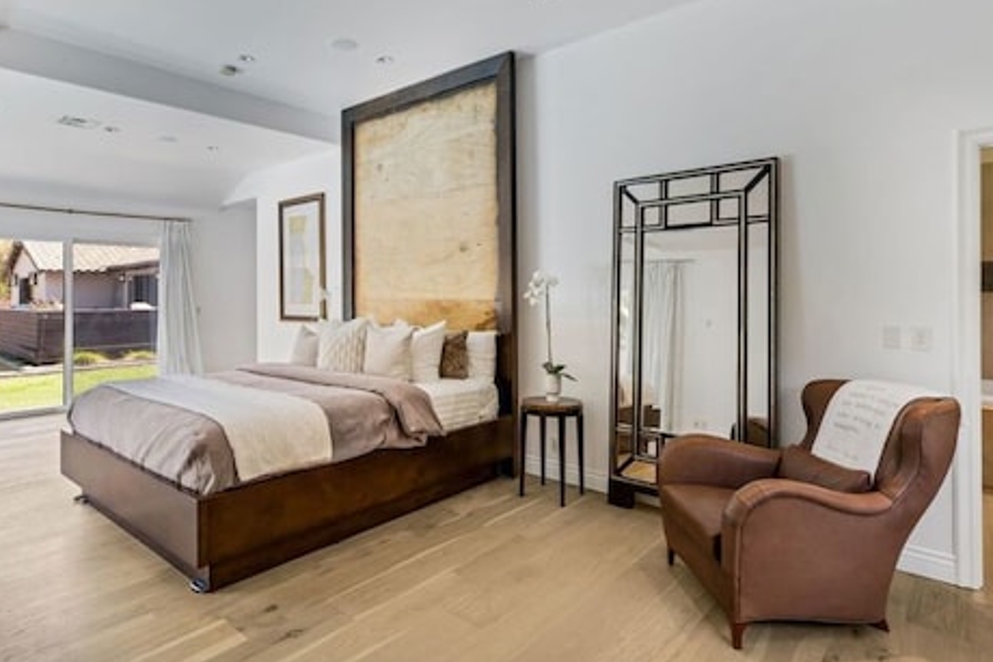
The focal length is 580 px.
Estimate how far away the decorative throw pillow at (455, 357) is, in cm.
424.6
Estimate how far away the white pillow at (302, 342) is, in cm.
469.3
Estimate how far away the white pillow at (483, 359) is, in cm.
414.8
